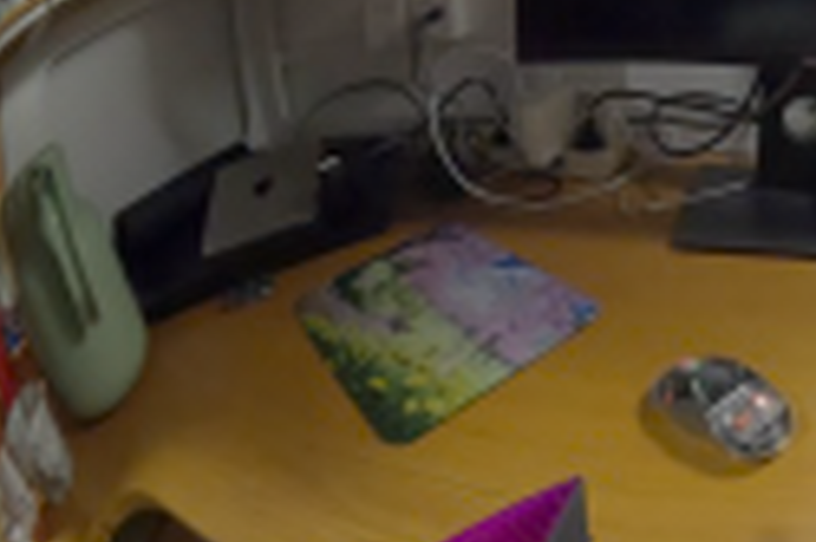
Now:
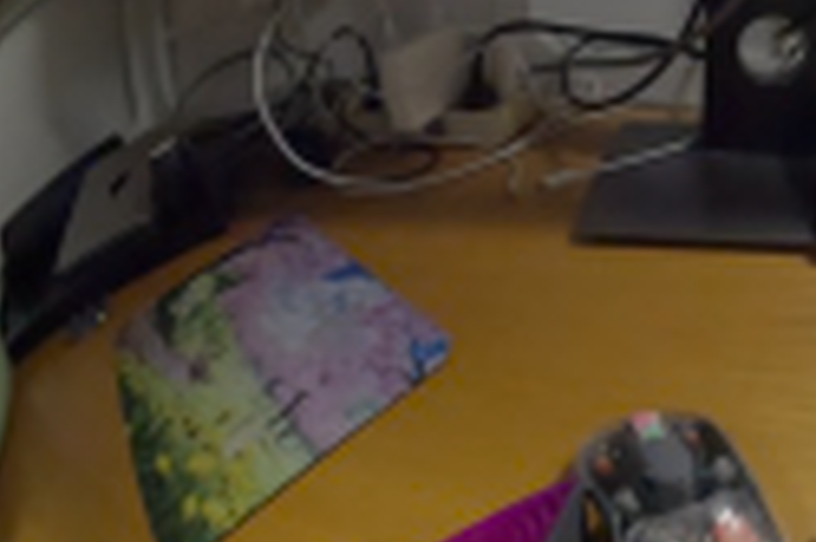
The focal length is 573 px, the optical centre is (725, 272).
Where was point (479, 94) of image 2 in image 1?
[590, 139]
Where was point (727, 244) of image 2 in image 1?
[773, 253]
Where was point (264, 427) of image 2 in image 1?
[469, 356]
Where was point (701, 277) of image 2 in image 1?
[756, 273]
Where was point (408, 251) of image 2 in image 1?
[554, 251]
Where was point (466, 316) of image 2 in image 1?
[606, 292]
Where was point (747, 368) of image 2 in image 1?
[783, 325]
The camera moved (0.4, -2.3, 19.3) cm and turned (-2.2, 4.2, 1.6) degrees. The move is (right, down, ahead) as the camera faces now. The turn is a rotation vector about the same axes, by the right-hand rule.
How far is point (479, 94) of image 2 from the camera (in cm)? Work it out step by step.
Match in image 1: (590, 139)
Lens distortion: too large to triangulate
Depth ≈ 48.2 cm
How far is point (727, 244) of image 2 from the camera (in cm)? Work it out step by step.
Match in image 1: (773, 253)
Lens distortion: small
Corrected for the turn = (773, 253) rotated by (2.2, -4.2, -1.6) degrees = (730, 230)
Disparity in y = 230 - 244 = -14 px
Pixels from centre = 230 - 272 = -42 px
Depth = (focal length * move down - pixels from centre * move ahead) / disparity = (573 * (-2.3) - (-42) * 19.3) / (-14) = (-1317.9 - (-810.6)) / (-14) = -507.3 / (-14) = 36.2 cm
